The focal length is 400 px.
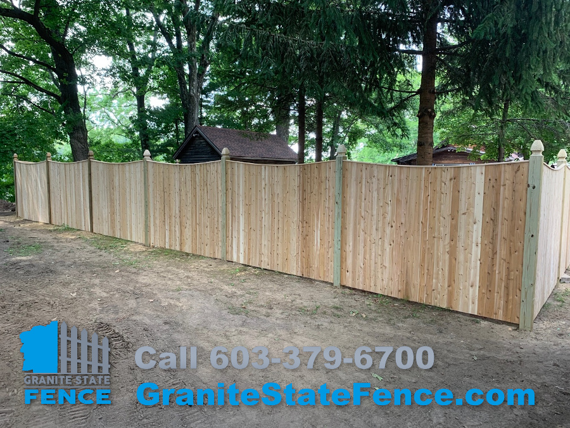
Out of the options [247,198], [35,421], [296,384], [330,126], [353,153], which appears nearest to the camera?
[35,421]

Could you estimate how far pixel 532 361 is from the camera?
12.2 ft

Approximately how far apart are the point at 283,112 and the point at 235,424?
29.7 feet

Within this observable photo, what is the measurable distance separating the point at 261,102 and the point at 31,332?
26.0 feet

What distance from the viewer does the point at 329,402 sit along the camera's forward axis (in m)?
3.00

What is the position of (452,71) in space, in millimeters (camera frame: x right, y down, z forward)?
(2950, -2498, 7078)

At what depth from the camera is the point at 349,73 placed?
24.0 feet

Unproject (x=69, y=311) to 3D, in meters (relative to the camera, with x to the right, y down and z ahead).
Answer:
(-2.57, 1.16, 4.79)

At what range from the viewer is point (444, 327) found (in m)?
4.50

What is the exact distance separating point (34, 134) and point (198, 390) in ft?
51.1

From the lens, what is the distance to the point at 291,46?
7477 millimetres

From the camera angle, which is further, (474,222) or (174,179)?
(174,179)

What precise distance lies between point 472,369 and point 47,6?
57.6 feet

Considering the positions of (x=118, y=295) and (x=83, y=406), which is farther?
(x=118, y=295)

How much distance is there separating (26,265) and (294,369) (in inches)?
233

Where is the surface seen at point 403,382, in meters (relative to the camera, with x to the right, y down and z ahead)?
(0.97, 1.38, 3.29)

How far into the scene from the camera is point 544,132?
8.82 m

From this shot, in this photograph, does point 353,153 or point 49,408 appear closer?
point 49,408

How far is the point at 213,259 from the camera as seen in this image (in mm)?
7836

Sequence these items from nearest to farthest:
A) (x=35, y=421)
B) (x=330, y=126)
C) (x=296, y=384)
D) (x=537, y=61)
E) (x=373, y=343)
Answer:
(x=35, y=421) → (x=296, y=384) → (x=373, y=343) → (x=537, y=61) → (x=330, y=126)

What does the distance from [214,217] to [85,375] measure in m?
4.59

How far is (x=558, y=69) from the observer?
6.74 meters

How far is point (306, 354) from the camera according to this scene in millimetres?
3793
